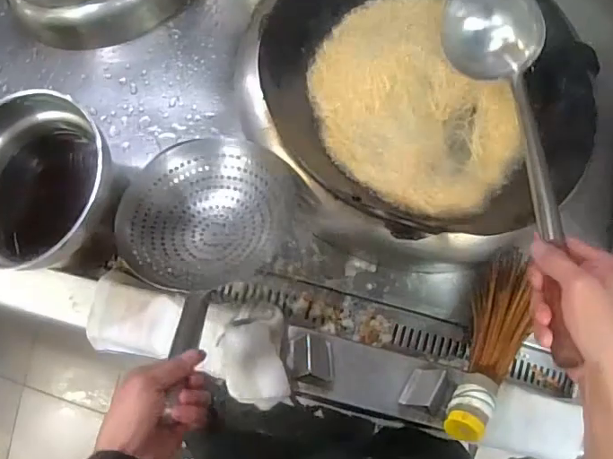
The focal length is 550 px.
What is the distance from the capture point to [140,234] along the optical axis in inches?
29.84

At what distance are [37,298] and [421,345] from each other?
0.576m

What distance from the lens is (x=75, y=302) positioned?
74.6cm

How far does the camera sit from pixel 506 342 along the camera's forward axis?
0.680 metres

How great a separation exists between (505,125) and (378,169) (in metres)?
0.200

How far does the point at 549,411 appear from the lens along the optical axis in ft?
2.259

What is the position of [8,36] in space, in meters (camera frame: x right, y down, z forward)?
(-0.575, -0.418, 0.944)

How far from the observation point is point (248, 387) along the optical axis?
65.0 cm

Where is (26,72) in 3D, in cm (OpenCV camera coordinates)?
(-51.1, -32.0, 91.6)

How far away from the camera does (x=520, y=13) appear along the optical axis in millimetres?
654

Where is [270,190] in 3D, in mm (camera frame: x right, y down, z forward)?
(-50, -55, 777)

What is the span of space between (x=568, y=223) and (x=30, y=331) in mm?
1488

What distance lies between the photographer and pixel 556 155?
64.9cm

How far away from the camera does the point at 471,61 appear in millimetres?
700

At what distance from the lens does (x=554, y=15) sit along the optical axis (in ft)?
2.444
